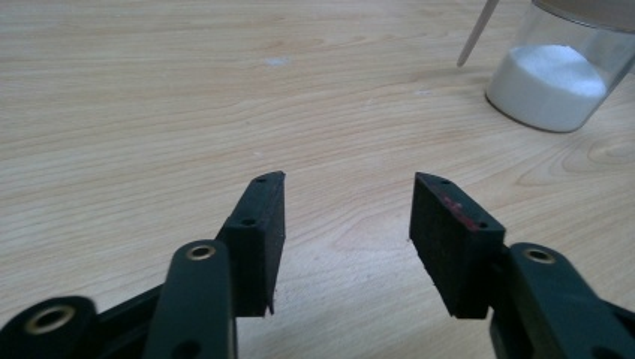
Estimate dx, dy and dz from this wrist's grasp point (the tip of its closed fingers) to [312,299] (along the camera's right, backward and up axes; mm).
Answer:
(-12, -18, -41)

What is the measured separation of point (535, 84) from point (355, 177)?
6.23 inches

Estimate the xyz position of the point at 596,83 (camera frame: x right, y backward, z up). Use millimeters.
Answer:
(191, -221, 66)

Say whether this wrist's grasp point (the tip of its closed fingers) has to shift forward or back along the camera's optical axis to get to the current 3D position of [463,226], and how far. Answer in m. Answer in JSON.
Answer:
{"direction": "back", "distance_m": 0.042}

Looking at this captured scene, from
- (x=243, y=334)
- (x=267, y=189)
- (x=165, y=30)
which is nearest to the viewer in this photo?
(x=267, y=189)

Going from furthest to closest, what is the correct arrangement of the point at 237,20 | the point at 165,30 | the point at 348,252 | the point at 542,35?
the point at 237,20, the point at 165,30, the point at 542,35, the point at 348,252

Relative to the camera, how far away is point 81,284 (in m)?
0.125

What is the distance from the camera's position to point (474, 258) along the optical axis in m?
0.071

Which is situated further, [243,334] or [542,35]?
[542,35]

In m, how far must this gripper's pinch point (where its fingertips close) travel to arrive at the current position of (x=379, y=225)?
0.056

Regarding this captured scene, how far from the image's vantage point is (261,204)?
0.263ft

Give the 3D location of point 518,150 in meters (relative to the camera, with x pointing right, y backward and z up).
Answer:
(0.140, -0.226, 0.021)

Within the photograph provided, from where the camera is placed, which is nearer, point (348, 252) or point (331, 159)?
point (348, 252)

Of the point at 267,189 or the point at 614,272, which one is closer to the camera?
the point at 267,189

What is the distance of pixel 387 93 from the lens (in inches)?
10.24

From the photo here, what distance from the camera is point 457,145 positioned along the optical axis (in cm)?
22.1

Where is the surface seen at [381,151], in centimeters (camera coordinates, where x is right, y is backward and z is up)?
(4.0, -20.6, 1.8)

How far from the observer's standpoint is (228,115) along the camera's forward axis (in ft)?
0.703

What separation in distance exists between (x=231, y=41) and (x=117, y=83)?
110mm

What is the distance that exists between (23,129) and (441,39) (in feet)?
1.241

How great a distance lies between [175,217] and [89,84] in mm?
141

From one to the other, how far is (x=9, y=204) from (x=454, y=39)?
0.411 meters

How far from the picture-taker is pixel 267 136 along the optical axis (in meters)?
0.203

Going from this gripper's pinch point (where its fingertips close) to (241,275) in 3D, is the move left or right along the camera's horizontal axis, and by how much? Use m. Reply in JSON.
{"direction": "left", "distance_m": 0.027}

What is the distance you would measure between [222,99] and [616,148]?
29.2 cm

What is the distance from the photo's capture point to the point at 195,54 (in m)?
0.270

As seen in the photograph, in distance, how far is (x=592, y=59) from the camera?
21.0 centimetres
